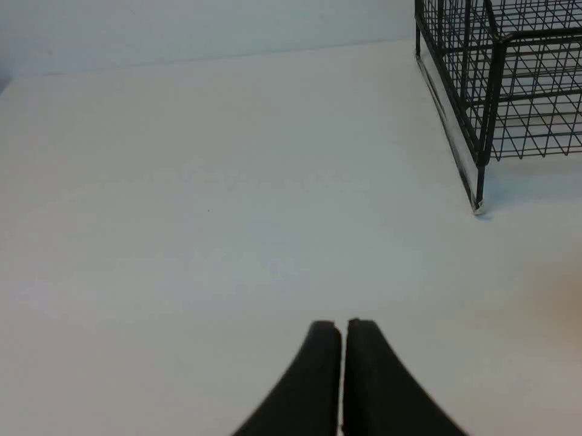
- What's the camera depth reading for the spot at x=276, y=321?
- 305mm.
- does the spot at x=246, y=226 sit further than 200mm away from the lens
Reply YES or NO.
- YES.
- Give me the range from the camera to the spot at x=464, y=90.
- 351mm.
- the camera and the spot at x=50, y=118 less than 200mm apart? Reply YES or NO.
- NO.
- Give the 3D distance separating the spot at x=391, y=290 and the spot at x=50, y=118.
- 359mm.
